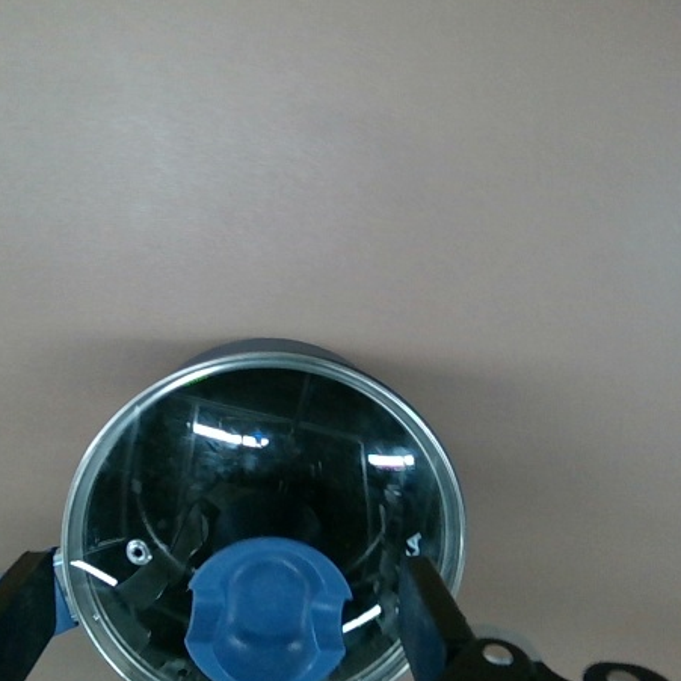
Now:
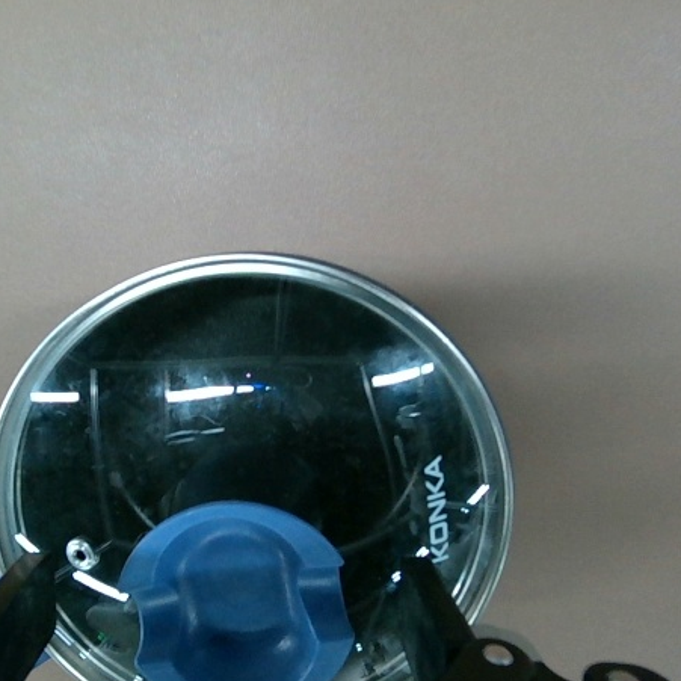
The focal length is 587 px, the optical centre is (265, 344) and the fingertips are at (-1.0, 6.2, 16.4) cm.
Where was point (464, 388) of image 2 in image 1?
[441, 478]
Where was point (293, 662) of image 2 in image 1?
[297, 660]
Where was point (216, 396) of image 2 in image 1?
[245, 447]
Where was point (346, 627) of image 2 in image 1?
[340, 642]
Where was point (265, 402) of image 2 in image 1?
[282, 457]
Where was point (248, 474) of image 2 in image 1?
[276, 516]
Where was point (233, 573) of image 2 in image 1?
[268, 589]
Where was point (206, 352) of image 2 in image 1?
[242, 410]
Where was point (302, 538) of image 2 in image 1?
[327, 572]
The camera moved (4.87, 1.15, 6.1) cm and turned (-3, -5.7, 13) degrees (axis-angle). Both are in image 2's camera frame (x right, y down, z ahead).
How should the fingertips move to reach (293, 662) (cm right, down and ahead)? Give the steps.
Same point in image 1: (297, 660)
Lens distortion: small
Without the rotation = (297, 660) rotated by (3, 5.7, -13) degrees = (421, 605)
Parallax in x = 421 - 293 = 128 px
Pixels from centre = 421 - 265 = 156 px
Depth = (focal length × move right - pixels from centre × move ahead) / parallax = (587 × 4.87 - 156 × 6.1) / 128 = (2858.69 - 951.6) / 128 = 1907.09 / 128 = 14.9 cm
Right of the camera = (x - centre x) × depth / focal length = (293 - 265) × 14.9 / 587 = 0.7 cm
Down from the camera = (y - centre y) × depth / focal length = (662 - 344) × 14.9 / 587 = 8.1 cm
From the fingertips = (right, down, depth) - fingertips = (0.7, 8.1, 14.9) - (-1.0, 6.2, 16.4) = (1.7, 1.9, -1.5) cm
Would the fingertips close on that exact spot? maybe
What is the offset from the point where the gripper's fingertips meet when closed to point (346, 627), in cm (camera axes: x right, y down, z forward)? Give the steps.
Same point in image 1: (340, 642)
Lens distortion: small
Without the rotation = (340, 642) rotated by (3, 5.7, -13) degrees = (459, 580)
Parallax in x = 459 - 346 = 113 px
Pixels from centre = 459 - 265 = 194 px
Depth = (focal length × move right - pixels from centre × move ahead) / parallax = (587 × 4.87 - 194 × 6.1) / 113 = (2858.69 - 1183.4) / 113 = 1675.29 / 113 = 14.8 cm
Right of the camera = (x - centre x) × depth / focal length = (346 - 265) × 14.8 / 587 = 2.0 cm
Down from the camera = (y - centre y) × depth / focal length = (627 - 344) × 14.8 / 587 = 7.1 cm
From the fingertips = (right, down, depth) - fingertips = (2.0, 7.1, 14.8) - (-1.0, 6.2, 16.4) = (3.0, 0.9, -1.6) cm
Would the fingertips close on that exact spot? maybe
